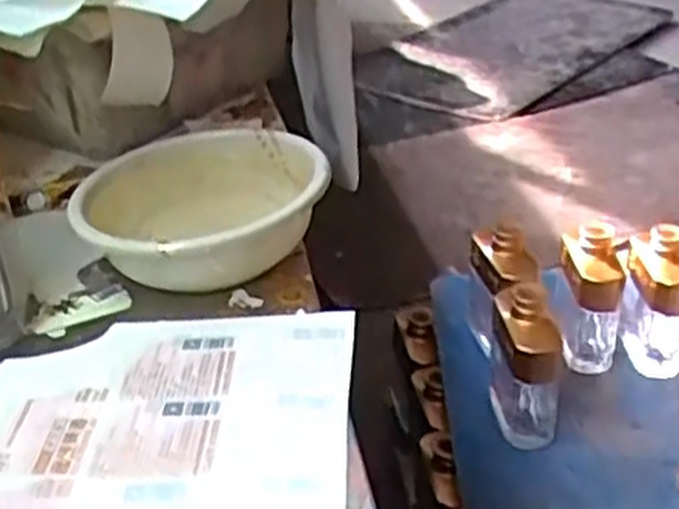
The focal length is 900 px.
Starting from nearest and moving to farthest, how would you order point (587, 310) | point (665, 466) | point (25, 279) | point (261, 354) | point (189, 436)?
1. point (189, 436)
2. point (261, 354)
3. point (25, 279)
4. point (665, 466)
5. point (587, 310)

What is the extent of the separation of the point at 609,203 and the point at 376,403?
3.120ft

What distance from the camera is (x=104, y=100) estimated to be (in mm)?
805

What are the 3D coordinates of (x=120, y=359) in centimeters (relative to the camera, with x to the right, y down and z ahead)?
(-14.2, 6.8, 58.7)

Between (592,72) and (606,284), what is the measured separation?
5.677ft

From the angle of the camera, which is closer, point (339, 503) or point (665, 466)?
point (339, 503)

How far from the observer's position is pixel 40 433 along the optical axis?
1.758 ft

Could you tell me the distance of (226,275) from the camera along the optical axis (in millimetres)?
640

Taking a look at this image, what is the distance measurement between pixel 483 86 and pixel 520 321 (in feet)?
5.233

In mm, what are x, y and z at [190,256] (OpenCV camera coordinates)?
(-99, 1, 601)

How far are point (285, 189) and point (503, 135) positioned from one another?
163.3 cm

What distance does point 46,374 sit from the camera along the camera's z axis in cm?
58.1

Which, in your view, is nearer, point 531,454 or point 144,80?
point 144,80

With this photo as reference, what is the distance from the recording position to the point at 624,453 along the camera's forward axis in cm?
94.2

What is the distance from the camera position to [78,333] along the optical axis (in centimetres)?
62.4

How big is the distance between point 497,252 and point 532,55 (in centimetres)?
153.0

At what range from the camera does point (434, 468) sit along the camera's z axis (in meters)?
0.974

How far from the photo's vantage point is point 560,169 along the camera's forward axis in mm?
2107

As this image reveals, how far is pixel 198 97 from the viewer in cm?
90.1

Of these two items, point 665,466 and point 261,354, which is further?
point 665,466

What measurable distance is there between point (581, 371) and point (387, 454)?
13.10 inches

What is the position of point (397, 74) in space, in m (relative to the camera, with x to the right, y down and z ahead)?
(0.162, -0.502, 2.482)

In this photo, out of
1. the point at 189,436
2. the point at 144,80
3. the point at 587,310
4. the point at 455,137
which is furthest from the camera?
the point at 455,137
